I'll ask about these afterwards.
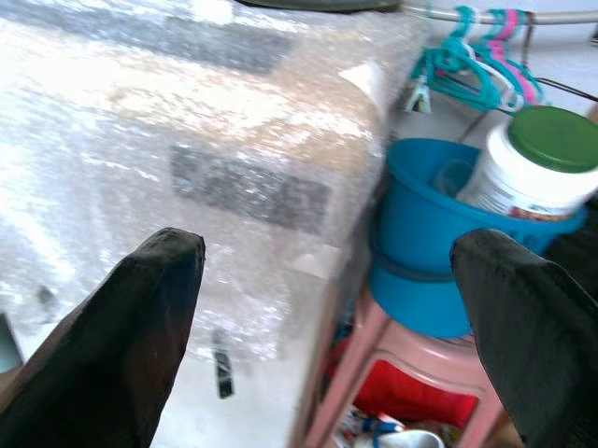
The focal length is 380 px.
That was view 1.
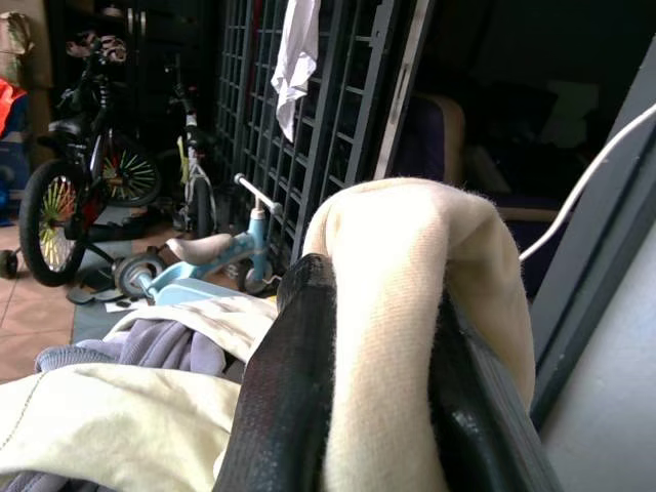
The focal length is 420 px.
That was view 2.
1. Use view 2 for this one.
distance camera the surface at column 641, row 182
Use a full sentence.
The surface at column 641, row 182 lies at roughly 0.549 m from the camera.
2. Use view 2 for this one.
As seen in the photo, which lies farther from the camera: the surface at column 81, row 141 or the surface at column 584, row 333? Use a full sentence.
Of the surface at column 81, row 141 and the surface at column 584, row 333, the camera is farther from the surface at column 81, row 141.
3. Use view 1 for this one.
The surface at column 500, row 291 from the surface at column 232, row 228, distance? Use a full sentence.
From the surface at column 500, row 291 to the surface at column 232, row 228 it is 0.286 m.
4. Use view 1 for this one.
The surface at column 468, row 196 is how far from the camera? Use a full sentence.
The z-distance from the camera to the surface at column 468, row 196 is 0.522 m.
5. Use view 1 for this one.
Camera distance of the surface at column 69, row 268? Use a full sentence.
The image puts the surface at column 69, row 268 at a depth of 0.408 m.
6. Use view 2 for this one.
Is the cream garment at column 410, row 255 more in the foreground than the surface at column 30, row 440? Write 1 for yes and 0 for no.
1
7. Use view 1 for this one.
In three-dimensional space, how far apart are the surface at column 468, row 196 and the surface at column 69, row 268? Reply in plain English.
Straight-line distance, the surface at column 468, row 196 to the surface at column 69, row 268: 0.498 m.
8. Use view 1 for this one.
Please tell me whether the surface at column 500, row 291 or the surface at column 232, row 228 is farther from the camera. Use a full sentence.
Of the surface at column 500, row 291 and the surface at column 232, row 228, the more remote from the camera is the surface at column 232, row 228.
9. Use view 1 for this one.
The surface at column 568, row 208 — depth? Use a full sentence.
The camera sees the surface at column 568, row 208 at a depth of 0.472 m.
